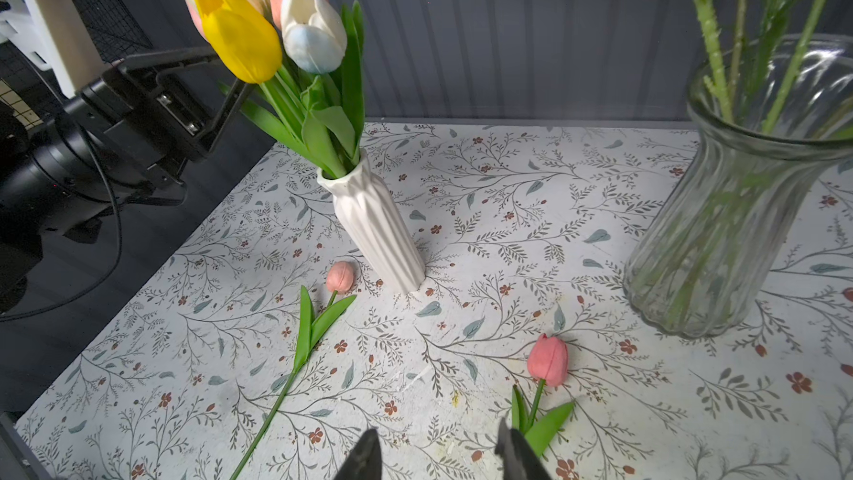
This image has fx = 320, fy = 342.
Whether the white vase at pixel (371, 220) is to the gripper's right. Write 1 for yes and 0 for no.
0

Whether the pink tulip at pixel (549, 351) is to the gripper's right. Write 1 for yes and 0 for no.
1

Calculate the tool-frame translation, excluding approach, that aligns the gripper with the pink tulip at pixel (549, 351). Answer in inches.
right: 3.9 in, down: 4.7 in

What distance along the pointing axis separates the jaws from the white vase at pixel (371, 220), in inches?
~9.7 in

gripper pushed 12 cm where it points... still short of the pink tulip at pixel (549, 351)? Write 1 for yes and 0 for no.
1

